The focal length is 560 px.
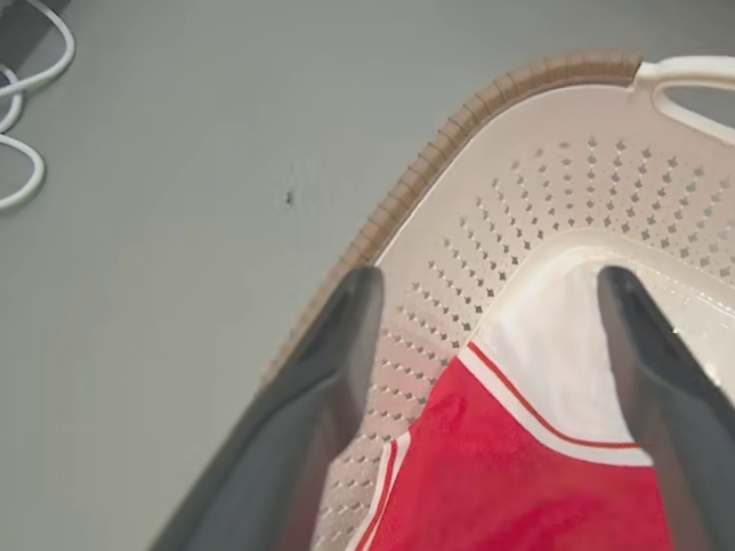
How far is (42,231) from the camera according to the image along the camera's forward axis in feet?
1.630

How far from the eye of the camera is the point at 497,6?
0.406 meters

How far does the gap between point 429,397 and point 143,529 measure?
0.211 meters

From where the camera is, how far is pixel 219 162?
1.493ft

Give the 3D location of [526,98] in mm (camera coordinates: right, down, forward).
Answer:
(64, -72, 216)

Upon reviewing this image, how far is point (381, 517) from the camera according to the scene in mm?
282

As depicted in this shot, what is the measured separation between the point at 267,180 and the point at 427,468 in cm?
24.6

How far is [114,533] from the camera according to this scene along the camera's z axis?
1.330 feet

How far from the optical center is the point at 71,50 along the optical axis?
0.540 meters

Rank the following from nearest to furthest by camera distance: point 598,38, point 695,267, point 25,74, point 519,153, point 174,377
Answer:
1. point 519,153
2. point 695,267
3. point 598,38
4. point 174,377
5. point 25,74

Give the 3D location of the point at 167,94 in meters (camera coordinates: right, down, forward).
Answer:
(-0.158, -0.148, 0.493)

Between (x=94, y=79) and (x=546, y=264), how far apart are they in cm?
42.3

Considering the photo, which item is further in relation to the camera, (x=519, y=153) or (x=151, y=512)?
(x=151, y=512)

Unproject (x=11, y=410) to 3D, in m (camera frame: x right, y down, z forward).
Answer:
(-0.245, 0.094, 0.462)

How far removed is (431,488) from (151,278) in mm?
269

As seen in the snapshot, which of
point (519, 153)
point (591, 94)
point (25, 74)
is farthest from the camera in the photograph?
point (25, 74)

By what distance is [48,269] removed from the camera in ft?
1.588

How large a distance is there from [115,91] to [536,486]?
0.457 metres

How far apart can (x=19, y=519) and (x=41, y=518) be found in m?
0.017

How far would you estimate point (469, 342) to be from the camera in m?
0.320

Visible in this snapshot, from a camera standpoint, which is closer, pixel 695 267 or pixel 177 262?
pixel 695 267

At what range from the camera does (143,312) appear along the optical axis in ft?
1.452

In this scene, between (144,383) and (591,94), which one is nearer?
(591,94)
